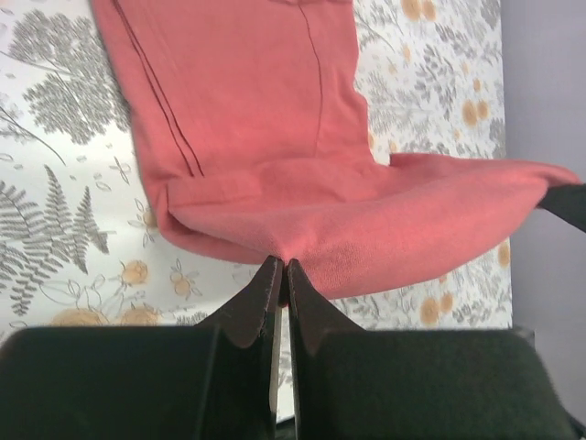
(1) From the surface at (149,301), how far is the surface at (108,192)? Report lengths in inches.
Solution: 3.4 inches.
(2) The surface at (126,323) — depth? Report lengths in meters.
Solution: 0.267 meters.
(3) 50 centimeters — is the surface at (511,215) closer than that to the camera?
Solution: Yes.
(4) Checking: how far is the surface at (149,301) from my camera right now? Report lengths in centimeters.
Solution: 27.7 centimeters.
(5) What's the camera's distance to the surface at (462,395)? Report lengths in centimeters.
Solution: 3.0 centimeters.
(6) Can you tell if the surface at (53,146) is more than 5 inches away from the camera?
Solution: Yes.
